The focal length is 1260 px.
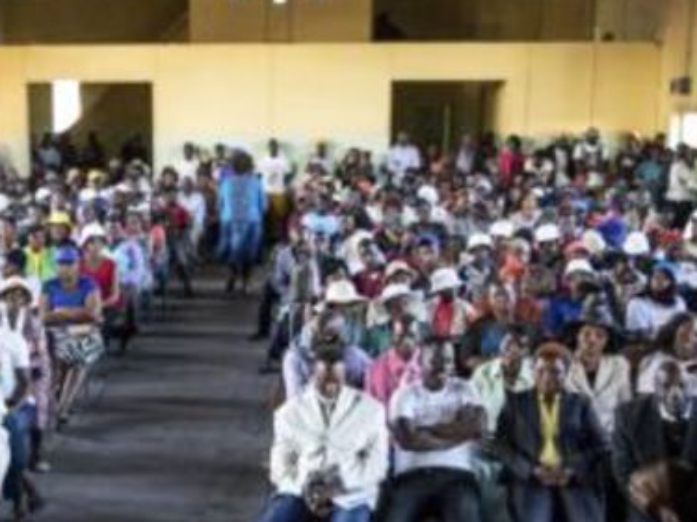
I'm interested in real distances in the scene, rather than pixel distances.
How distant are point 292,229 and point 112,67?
290 inches

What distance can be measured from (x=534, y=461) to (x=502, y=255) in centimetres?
399

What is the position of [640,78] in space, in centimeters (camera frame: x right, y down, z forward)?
(409, -255, 1855)

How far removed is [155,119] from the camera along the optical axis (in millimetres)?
18951

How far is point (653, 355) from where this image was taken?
5945 millimetres

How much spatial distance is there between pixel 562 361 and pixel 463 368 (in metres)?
1.39

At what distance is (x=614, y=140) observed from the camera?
1895cm

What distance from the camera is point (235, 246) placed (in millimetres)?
13872

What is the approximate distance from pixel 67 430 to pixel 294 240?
3.67 metres

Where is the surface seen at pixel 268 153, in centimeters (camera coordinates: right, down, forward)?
(-119, -158, 1865)

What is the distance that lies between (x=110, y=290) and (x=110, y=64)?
9.76 meters

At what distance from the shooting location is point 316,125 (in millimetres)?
18844

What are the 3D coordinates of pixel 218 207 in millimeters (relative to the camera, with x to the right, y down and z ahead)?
(-1484, -607, 14267)

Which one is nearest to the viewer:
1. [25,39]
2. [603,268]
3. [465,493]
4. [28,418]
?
[465,493]

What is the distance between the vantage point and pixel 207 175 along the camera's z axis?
49.1 feet

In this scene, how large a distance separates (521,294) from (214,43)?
42.8 ft

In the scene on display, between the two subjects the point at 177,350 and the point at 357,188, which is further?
the point at 357,188

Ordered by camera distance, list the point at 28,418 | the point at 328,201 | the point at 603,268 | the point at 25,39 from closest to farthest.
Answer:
1. the point at 28,418
2. the point at 603,268
3. the point at 328,201
4. the point at 25,39

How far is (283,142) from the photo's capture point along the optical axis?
18.8 m

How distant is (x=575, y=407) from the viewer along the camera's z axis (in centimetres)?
555

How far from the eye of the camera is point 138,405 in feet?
28.8

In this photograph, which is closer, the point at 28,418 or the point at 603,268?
the point at 28,418

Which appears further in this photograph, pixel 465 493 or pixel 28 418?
pixel 28 418
